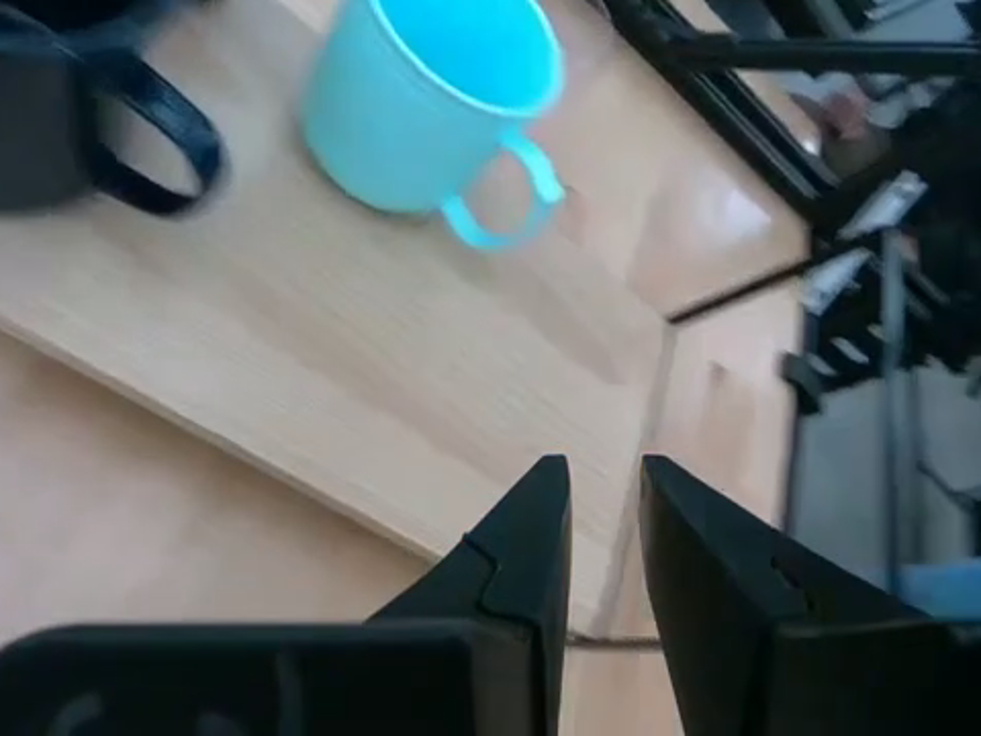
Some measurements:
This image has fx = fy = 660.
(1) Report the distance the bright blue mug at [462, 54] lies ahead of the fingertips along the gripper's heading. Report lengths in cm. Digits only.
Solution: 22.5
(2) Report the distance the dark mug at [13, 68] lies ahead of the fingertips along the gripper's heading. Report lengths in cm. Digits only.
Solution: 7.4
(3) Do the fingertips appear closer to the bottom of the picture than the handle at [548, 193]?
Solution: Yes
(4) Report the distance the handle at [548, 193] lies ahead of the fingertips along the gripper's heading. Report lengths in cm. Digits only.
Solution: 17.5
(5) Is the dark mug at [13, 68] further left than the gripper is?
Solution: Yes
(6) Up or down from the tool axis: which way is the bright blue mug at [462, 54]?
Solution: up
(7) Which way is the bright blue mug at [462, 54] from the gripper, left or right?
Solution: left
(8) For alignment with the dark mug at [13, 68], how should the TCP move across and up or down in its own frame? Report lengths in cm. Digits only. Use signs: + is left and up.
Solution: 13.7, 7.1
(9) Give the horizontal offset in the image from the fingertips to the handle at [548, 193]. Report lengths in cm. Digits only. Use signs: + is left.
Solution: 1.0
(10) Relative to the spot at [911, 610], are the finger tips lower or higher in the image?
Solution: Higher
